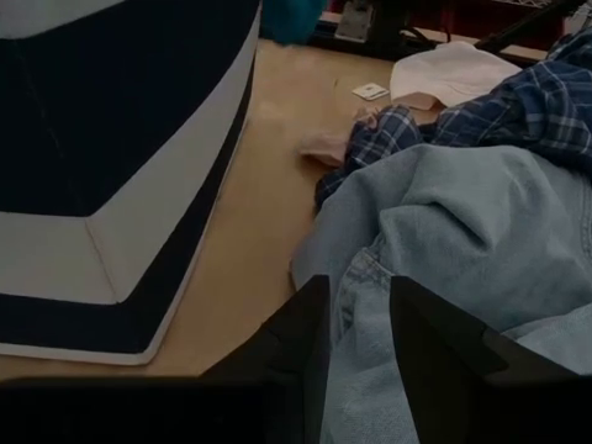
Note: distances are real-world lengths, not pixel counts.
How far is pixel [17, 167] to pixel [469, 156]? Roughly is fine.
Approximately 21 cm.

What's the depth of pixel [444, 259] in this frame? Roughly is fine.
Approximately 20 cm.

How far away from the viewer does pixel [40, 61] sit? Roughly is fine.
Approximately 10 cm.

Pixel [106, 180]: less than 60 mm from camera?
Nope.

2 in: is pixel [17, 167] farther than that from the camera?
Yep.

